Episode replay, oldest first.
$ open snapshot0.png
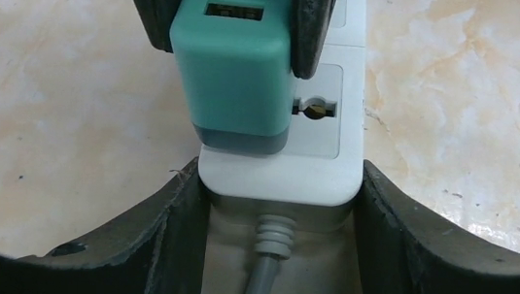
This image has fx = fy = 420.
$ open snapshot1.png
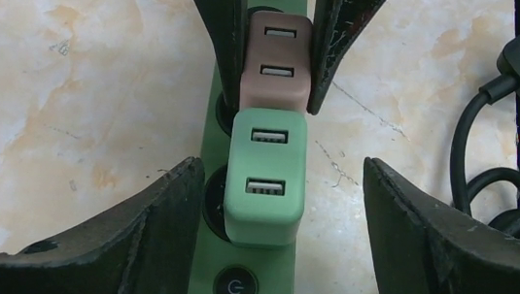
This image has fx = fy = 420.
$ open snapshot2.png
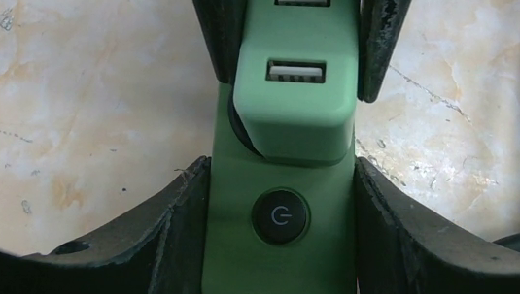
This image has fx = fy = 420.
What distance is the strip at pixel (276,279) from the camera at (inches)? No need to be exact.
5 inches

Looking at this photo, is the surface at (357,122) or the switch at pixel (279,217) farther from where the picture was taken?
The surface at (357,122)

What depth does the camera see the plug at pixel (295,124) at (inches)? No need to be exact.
3 inches

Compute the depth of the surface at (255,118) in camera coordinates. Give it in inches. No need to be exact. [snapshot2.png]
3 inches

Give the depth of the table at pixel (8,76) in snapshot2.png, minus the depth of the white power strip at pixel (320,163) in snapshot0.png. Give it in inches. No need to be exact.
2 inches

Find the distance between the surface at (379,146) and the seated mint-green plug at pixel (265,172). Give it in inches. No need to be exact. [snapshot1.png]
4 inches

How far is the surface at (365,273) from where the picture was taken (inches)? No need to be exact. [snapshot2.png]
5 inches

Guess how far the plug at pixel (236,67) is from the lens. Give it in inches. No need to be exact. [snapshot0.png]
3 inches

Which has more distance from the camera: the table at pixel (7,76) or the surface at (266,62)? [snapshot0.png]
The table at pixel (7,76)

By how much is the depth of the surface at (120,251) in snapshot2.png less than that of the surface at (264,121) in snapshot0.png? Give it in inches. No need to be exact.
1 inch

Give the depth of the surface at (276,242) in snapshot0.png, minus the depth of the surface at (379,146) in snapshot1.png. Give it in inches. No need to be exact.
-4 inches

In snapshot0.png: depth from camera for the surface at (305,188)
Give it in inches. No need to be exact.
5 inches

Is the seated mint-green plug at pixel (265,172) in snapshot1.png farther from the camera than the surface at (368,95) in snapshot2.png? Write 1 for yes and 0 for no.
1

